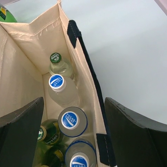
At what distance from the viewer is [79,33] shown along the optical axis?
0.747 ft

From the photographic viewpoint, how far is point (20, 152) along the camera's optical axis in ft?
0.28

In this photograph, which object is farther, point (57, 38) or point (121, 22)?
point (121, 22)

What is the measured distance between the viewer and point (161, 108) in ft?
1.42

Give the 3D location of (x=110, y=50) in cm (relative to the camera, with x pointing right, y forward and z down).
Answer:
(9.7, 50.2, -12.1)

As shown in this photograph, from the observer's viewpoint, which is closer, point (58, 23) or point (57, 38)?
point (58, 23)

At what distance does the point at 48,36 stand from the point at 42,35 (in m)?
0.02

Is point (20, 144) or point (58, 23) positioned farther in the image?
point (58, 23)

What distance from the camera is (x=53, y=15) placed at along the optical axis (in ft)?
0.85

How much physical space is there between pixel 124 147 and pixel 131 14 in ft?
1.90

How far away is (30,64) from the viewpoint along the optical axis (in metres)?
0.38

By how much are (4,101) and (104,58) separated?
1.172 ft

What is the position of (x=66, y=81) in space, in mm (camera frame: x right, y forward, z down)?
(-35, 275, -4)

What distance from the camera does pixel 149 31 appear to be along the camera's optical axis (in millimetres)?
522

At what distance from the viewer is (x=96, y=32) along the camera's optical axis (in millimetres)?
527

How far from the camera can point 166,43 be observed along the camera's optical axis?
503mm

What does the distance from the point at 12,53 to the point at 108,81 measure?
0.31 m
